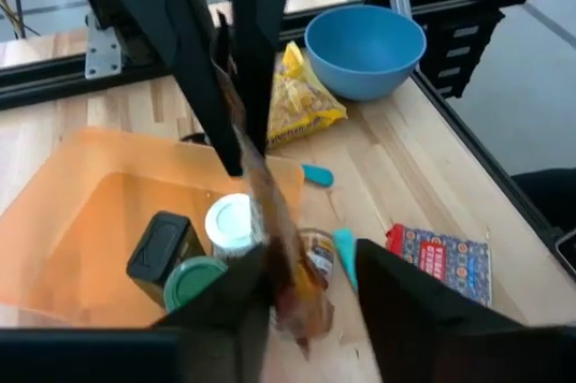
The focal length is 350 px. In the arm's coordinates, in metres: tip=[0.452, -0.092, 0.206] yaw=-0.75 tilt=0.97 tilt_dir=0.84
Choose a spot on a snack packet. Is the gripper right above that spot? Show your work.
Snack packet: pixel (306, 109)
Spot straight below the gripper: (304, 369)
Error right in the picture ≈ 0.012 m
Error up in the picture ≈ 0.268 m
Picture right, in the arm's axes = (cos(yaw), sin(yaw)) = (cos(-0.75), sin(-0.75)) = (0.732, -0.682)
Picture up, in the arm's axes = (-sin(yaw), cos(yaw)) = (0.682, 0.732)
Move = error right * picture right + error up * picture up = 0.012 * (0.732, -0.682) + 0.268 * (0.682, 0.732) = (0.192, 0.188) m
Goal = tip + move = (0.452, -0.092) + (0.192, 0.188) = (0.644, 0.096) m
Distance to move = sqrt(0.192^2 + 0.188^2) = 0.269 m
Lined up (within 0.02 m)? 0.269 >= 0.02, so no
